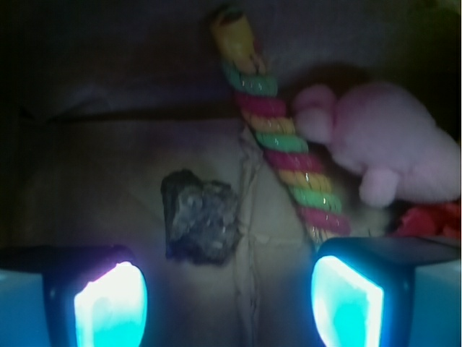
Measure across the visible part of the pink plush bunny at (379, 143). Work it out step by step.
Physical size: about 4.1 cm
Edges: (351, 171), (422, 104)
Size in the image = sqrt((422 - 351)^2 + (171 - 104)^2) = 98 px
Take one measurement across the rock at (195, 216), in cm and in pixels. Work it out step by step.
Physical size: about 2.6 cm
Edges: (164, 218), (236, 215)
Size in the image = sqrt((236 - 164)^2 + (218 - 215)^2) = 72 px
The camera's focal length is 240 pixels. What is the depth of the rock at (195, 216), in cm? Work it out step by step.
Distance = focal length * physical size / size in the image = 240 * 2.6 / 72 = 8.7 cm
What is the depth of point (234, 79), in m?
0.095
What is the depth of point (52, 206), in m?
0.104
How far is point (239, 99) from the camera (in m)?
0.101
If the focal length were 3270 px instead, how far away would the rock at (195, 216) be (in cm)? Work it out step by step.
Distance = focal length * physical size / size in the image = 3270 * 2.6 / 72 = 118.1 cm
